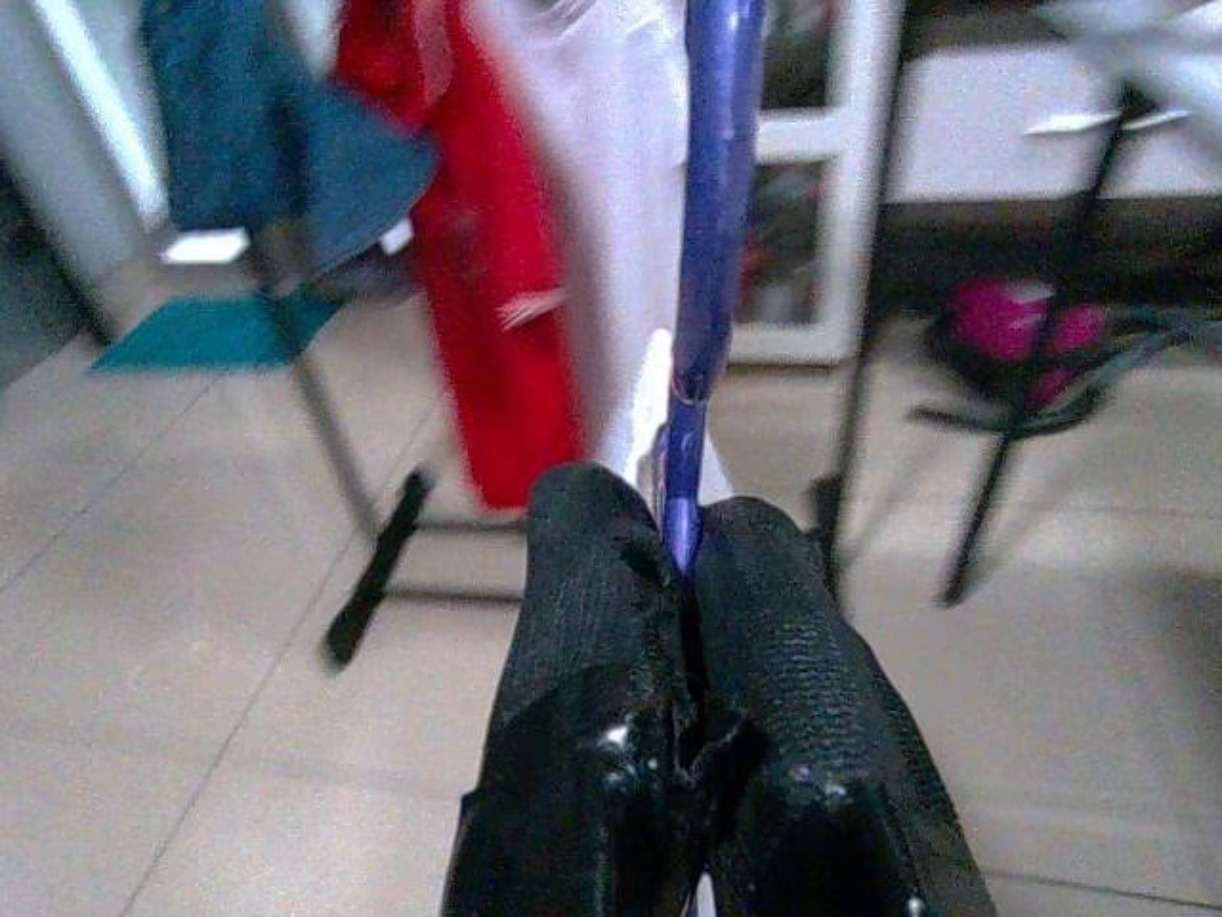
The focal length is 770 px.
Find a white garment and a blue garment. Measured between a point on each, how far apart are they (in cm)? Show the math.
White garment: pixel (596, 67), depth: about 65.2 cm
Blue garment: pixel (270, 144), depth: about 69.6 cm
Gap across the image: about 29.9 cm
Depth gap = 69.6 - 65.2 = 4.4 cm
Total distance = sqrt(gap across the image^2 + depth gap^2) = sqrt(29.9^2 + 4.4^2) = 30.2 cm
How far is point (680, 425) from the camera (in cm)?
8.2
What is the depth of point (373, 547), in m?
1.182
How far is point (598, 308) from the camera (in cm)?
79.0
